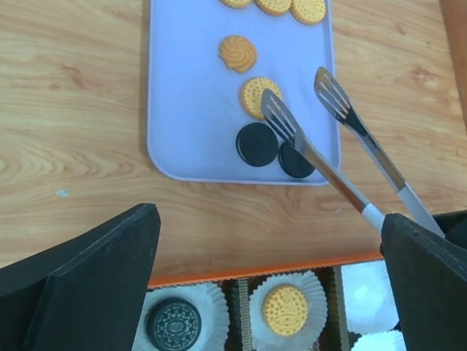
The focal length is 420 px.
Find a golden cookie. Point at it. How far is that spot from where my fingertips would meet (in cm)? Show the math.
Where the fingertips would meet: at (266, 216), depth ≈ 14.9 cm
Golden cookie: at (285, 310), depth ≈ 41.5 cm
Ahead = object depth − fingertip depth = 41.5 − 14.9 = 26.6 cm
Right of the fingertips ≈ 1.8 cm
Down from the fingertips ≈ 12.7 cm
Straight-line distance = √(ahead² + right² + down²) = √(26.6² + 1.8² + 12.7²) = 29.5 cm
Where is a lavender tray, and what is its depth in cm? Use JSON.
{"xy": [196, 116], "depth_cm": 42.4}
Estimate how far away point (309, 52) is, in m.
0.51
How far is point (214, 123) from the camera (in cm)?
43.1
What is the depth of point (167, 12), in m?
0.43
